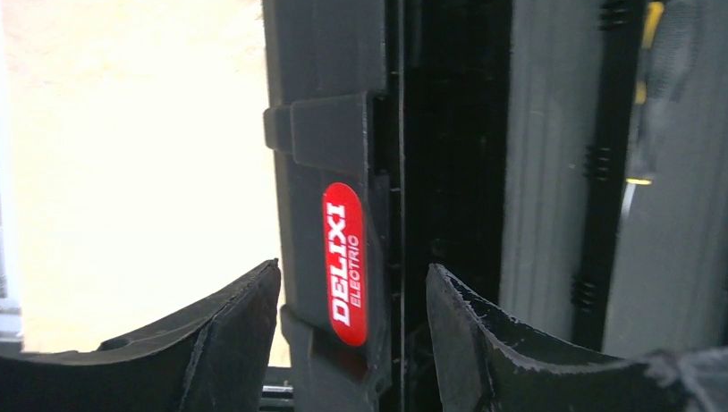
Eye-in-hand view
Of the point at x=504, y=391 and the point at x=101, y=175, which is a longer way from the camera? point at x=101, y=175
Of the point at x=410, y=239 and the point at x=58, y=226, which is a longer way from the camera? point at x=58, y=226
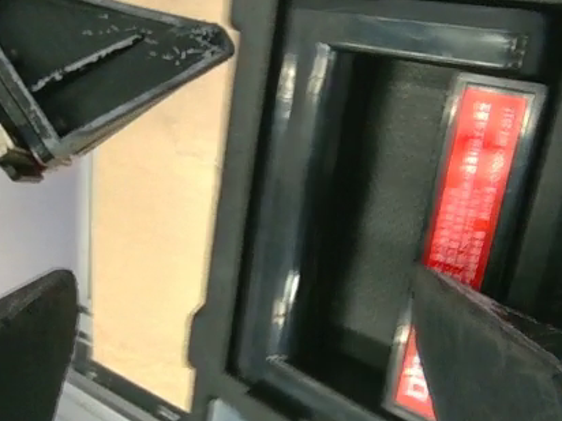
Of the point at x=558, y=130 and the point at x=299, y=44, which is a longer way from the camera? point at x=299, y=44
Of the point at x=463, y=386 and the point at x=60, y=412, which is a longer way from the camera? point at x=60, y=412
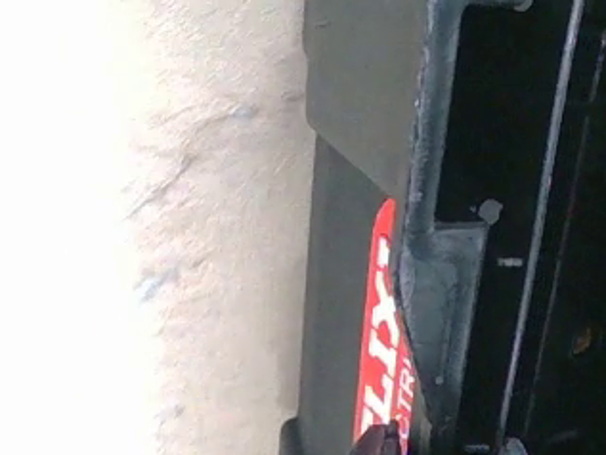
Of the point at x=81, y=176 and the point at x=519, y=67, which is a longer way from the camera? point at x=81, y=176
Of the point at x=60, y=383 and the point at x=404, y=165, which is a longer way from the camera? point at x=60, y=383
